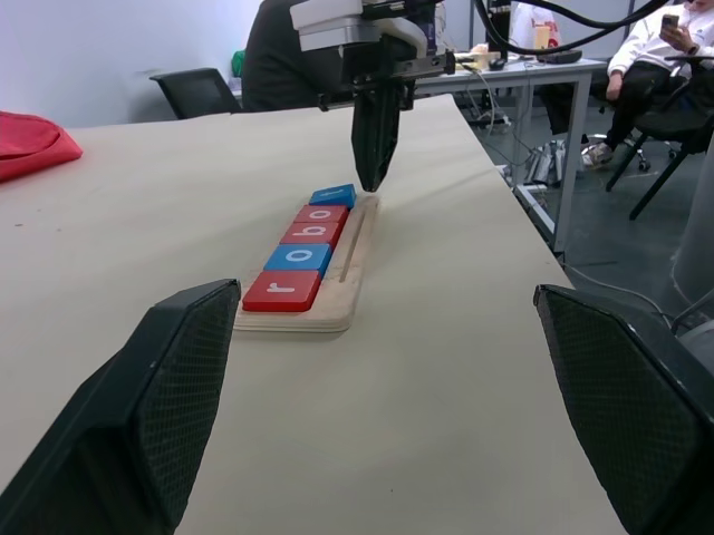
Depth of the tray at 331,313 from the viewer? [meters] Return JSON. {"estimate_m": 0.193}
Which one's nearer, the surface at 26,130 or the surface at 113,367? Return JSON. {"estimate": "surface at 113,367"}
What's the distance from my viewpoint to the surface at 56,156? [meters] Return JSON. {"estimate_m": 0.527}
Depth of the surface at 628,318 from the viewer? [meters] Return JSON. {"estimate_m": 0.073}
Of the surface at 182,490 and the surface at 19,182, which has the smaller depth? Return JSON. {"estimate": "surface at 182,490"}
